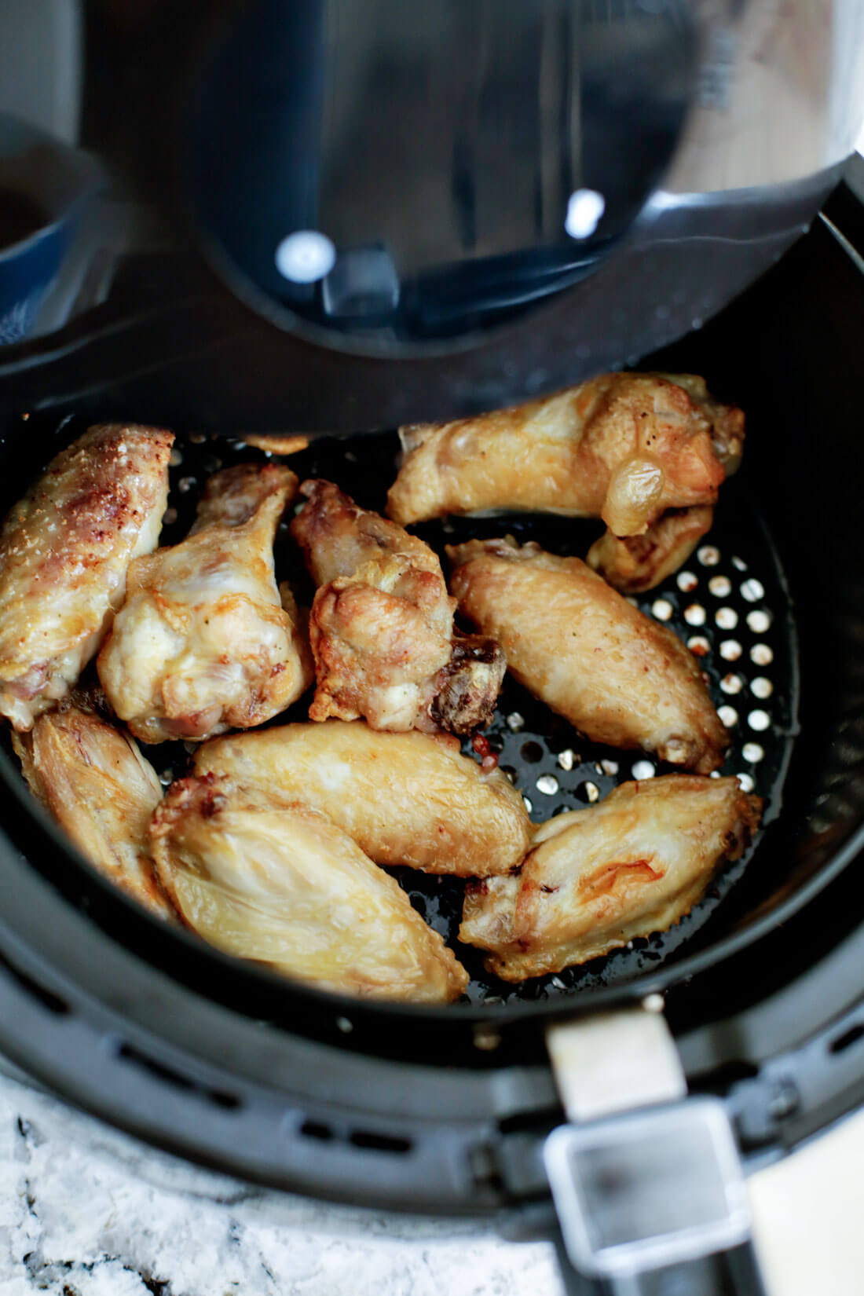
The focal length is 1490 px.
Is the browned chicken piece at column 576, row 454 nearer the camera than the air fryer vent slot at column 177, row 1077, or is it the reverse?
air fryer vent slot
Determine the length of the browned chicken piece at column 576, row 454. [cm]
8.9
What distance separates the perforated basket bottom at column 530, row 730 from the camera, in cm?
38.6
